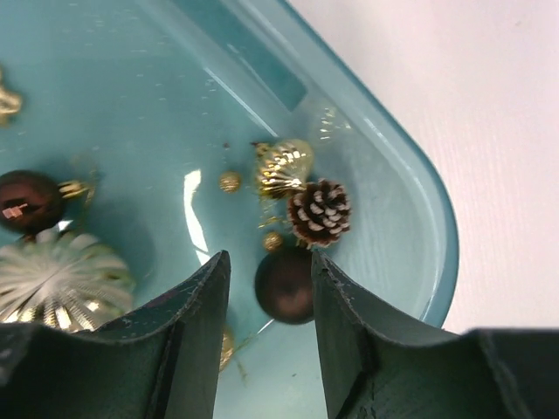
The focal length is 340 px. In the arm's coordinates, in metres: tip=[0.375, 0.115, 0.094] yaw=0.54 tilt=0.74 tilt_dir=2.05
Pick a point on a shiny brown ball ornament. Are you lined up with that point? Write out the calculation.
Shiny brown ball ornament: pixel (282, 283)
Spot straight below the gripper: (265, 228)
Error right in the image ≈ 0.009 m
Error up in the image ≈ -0.026 m
Image right, in the arm's axes = (cos(yaw), sin(yaw)) = (cos(0.54), sin(0.54)) = (0.858, 0.514)
Image up, in the arm's axes = (-sin(yaw), cos(yaw)) = (-0.514, 0.858)
Move = error right * image right + error up * image up = 0.009 * (0.858, 0.514) + (-0.026) * (-0.514, 0.858) = (0.021, -0.018) m
Goal = tip + move = (0.375, 0.115) + (0.021, -0.018) = (0.396, 0.097) m
Length of the move = sqrt(0.021^2 + (-0.018)^2) = 0.028 m
Lined up (within 0.02 m)? 0.028 >= 0.02, so no
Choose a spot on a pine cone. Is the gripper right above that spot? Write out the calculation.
Pine cone: pixel (319, 211)
Spot straight below the gripper: (265, 228)
Error right in the image ≈ 0.029 m
Error up in the image ≈ 0.015 m
Image right, in the arm's axes = (cos(yaw), sin(yaw)) = (cos(0.54), sin(0.54)) = (0.858, 0.514)
Image up, in the arm's axes = (-sin(yaw), cos(yaw)) = (-0.514, 0.858)
Move = error right * image right + error up * image up = 0.029 * (0.858, 0.514) + 0.015 * (-0.514, 0.858) = (0.017, 0.028) m
Goal = tip + move = (0.375, 0.115) + (0.017, 0.028) = (0.392, 0.143) m
Length of the move = sqrt(0.017^2 + 0.028^2) = 0.033 m
Lined up (within 0.02 m)? 0.033 >= 0.02, so no
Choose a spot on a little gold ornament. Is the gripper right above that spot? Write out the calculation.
Little gold ornament: pixel (284, 168)
Spot straight below the gripper: (265, 228)
Error right in the image ≈ 0.010 m
Error up in the image ≈ 0.040 m
Image right, in the arm's axes = (cos(yaw), sin(yaw)) = (cos(0.54), sin(0.54)) = (0.858, 0.514)
Image up, in the arm's axes = (-sin(yaw), cos(yaw)) = (-0.514, 0.858)
Move = error right * image right + error up * image up = 0.010 * (0.858, 0.514) + 0.040 * (-0.514, 0.858) = (-0.012, 0.039) m
Goal = tip + move = (0.375, 0.115) + (-0.012, 0.039) = (0.363, 0.154) m
Length of the move = sqrt((-0.012)^2 + 0.039^2) = 0.041 m
Lined up (within 0.02 m)? 0.041 >= 0.02, so no
